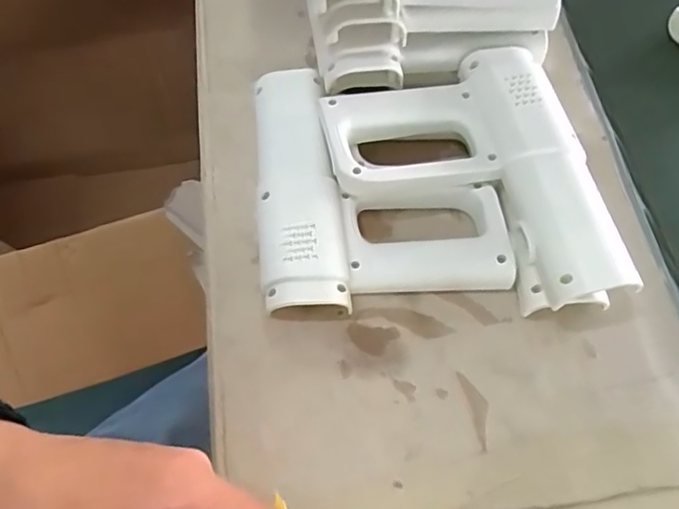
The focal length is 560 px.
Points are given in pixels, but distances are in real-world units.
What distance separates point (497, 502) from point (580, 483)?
2.18 inches

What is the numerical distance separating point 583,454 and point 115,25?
3.662 ft

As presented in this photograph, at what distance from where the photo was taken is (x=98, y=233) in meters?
0.805

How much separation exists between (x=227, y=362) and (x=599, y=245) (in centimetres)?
26.6

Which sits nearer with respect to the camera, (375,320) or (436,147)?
(375,320)

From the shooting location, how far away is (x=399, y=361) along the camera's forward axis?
0.396m

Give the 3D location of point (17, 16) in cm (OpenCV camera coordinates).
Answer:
(-57.5, -42.6, 101.5)

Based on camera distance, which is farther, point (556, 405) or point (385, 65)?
point (385, 65)

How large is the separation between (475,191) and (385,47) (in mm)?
132

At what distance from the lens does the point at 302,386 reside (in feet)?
1.292

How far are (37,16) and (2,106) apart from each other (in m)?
0.248

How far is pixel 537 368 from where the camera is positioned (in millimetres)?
392

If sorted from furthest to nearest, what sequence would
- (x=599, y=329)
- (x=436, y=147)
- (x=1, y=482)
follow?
(x=436, y=147)
(x=599, y=329)
(x=1, y=482)

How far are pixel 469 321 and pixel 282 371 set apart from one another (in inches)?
5.49

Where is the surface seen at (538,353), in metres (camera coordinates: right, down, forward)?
(0.141, 0.070, 0.396)

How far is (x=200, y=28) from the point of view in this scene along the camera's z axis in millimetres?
522

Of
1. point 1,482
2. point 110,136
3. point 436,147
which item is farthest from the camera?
point 110,136

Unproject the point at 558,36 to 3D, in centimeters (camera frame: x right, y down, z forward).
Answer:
(19.5, -19.4, 49.9)

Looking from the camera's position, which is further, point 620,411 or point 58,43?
point 58,43

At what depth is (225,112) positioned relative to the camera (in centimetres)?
49.1

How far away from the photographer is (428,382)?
39.1 centimetres

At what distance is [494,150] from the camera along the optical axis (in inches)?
16.01

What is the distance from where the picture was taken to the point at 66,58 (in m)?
1.151
